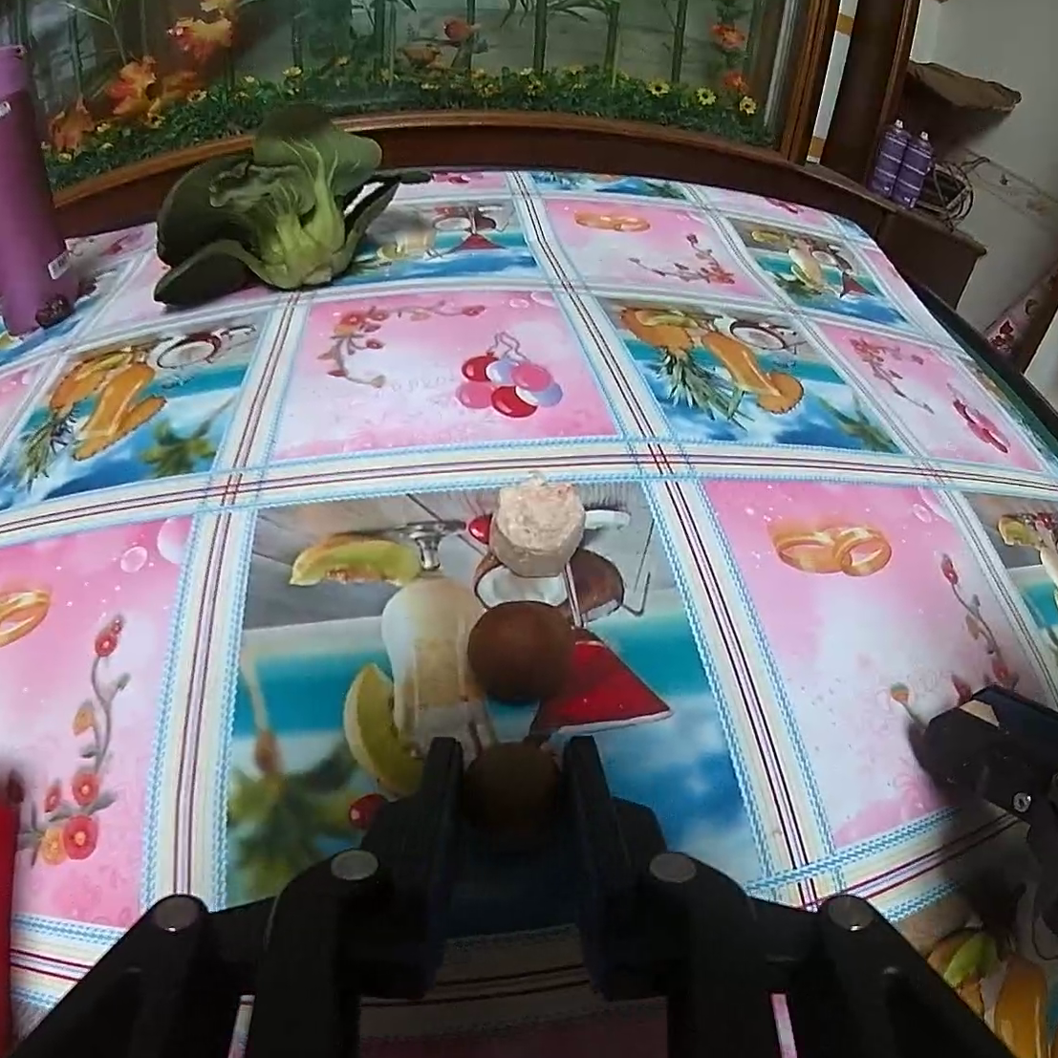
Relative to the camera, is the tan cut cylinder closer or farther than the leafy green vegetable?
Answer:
closer
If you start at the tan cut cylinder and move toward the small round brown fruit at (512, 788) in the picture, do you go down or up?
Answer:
down
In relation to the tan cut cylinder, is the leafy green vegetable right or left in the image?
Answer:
left
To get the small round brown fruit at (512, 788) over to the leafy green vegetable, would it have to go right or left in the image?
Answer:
left
